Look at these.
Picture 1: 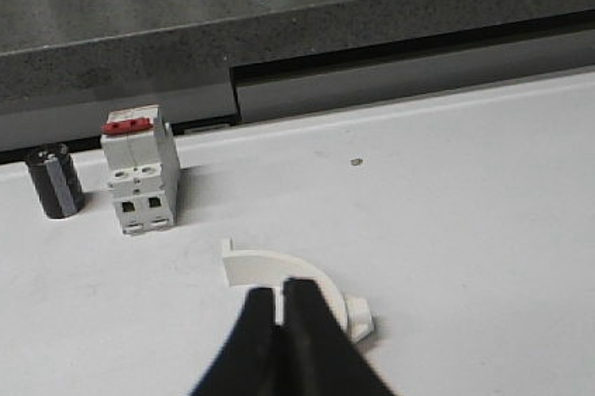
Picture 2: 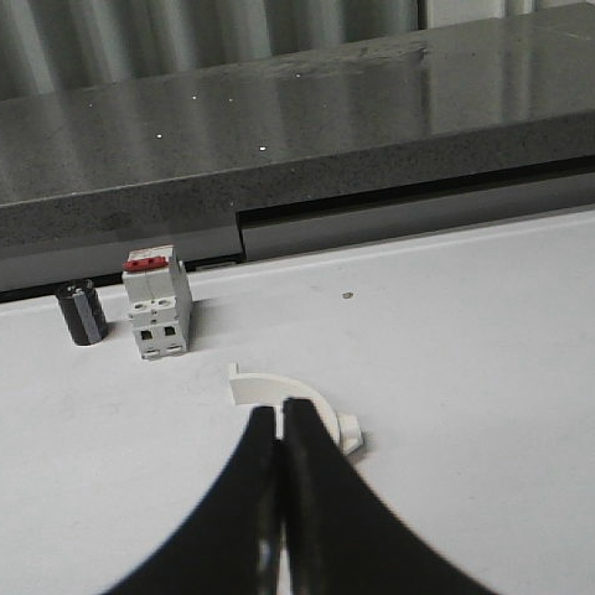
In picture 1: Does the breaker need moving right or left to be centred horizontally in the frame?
right
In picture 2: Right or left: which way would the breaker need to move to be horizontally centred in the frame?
right
